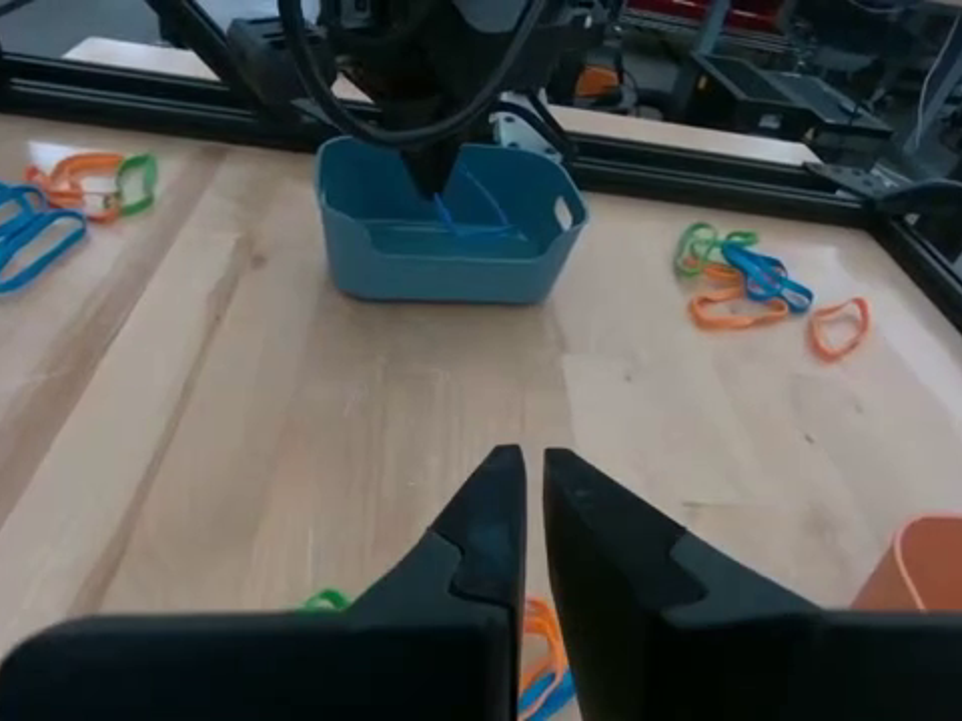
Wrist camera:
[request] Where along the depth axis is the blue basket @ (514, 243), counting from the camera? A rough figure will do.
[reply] That's 0.44 metres.
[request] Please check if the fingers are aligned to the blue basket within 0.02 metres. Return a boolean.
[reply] False
